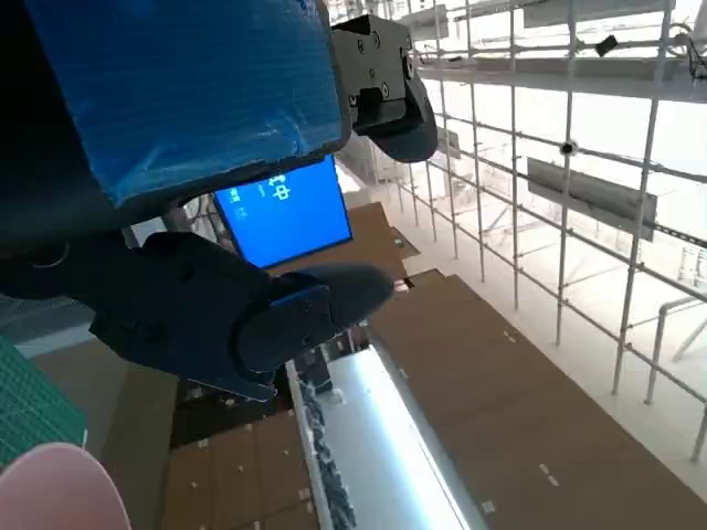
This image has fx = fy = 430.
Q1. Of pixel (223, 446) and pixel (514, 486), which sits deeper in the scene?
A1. pixel (223, 446)

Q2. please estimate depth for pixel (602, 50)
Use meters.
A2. 2.39

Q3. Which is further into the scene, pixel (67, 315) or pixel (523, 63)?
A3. pixel (523, 63)

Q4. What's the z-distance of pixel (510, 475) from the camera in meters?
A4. 2.24

